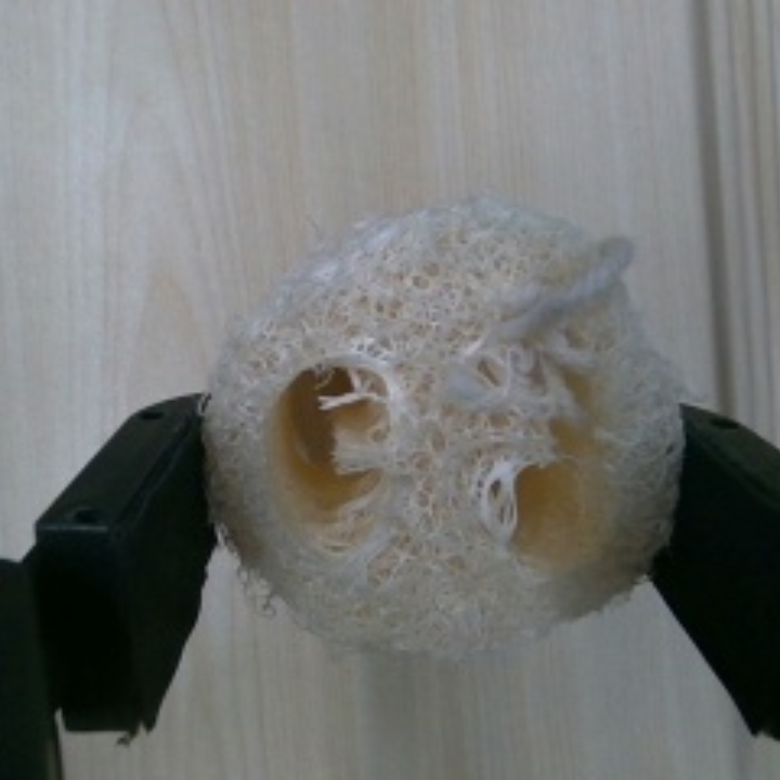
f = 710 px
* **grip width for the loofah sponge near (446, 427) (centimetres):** 5.5
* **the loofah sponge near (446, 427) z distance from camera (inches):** 2.9
